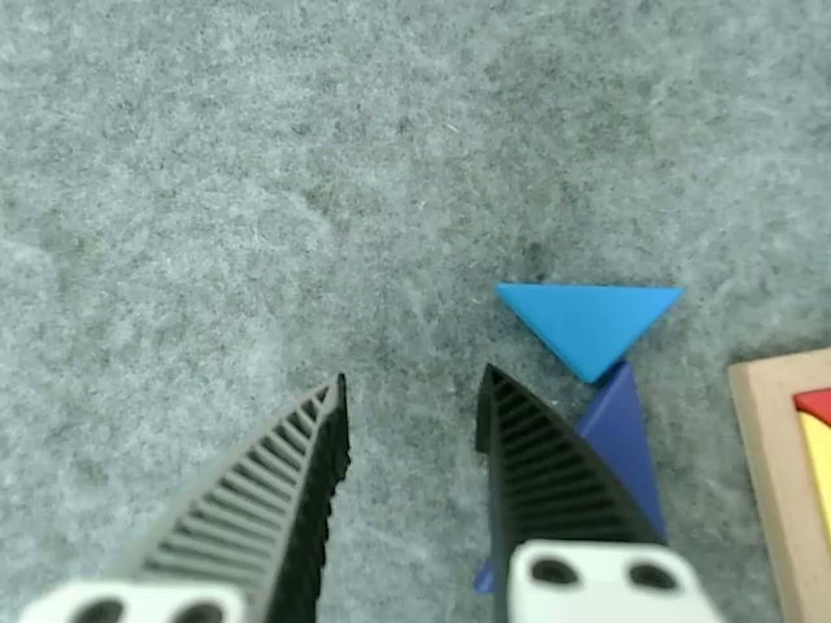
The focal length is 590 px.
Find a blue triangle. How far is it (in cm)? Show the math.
Position in the image: (590, 325)
Edge pixels: (587, 380), (590, 286)
Span in pixels = √((590 − 587)² + (380 − 286)²) = 94 px
True span ≈ 2.4 cm
Depth = focal length × true span / span in pixels = 590 × 2.4 / 94 = 15.1 cm
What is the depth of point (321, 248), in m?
0.159
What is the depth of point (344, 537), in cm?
14.7
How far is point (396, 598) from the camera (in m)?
0.145
